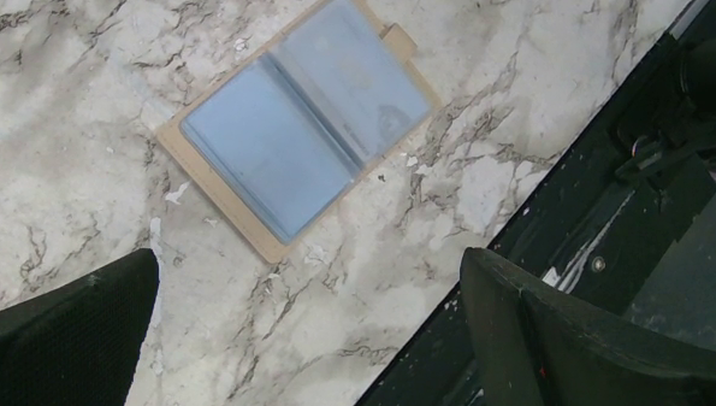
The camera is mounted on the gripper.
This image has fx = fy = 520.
Of the spot at pixel (84, 35) and the spot at pixel (459, 164), which sits deeper in the scene? Answer: spot at pixel (459, 164)
Which has the larger distance to the camera, the spot at pixel (704, 187) or the spot at pixel (106, 211)? Answer: spot at pixel (704, 187)
Depth of the spot at pixel (454, 47) from the viewer? I need it in millimeters. Just the number. Answer: 367
what depth is the spot at pixel (202, 131) at
I need it in millimeters. Just the number. Answer: 296
What is the distance between the camera and the spot at pixel (578, 128)? I need it in millimeters. Just the number. Answer: 406
Straight-line distance, the spot at pixel (84, 35) to the spot at pixel (106, 211)? I need it in millimeters. Just the number. Answer: 99
Between the spot at pixel (454, 47) and the spot at pixel (704, 187), what's the distance? I need it in millimeters. Just the number. Answer: 256
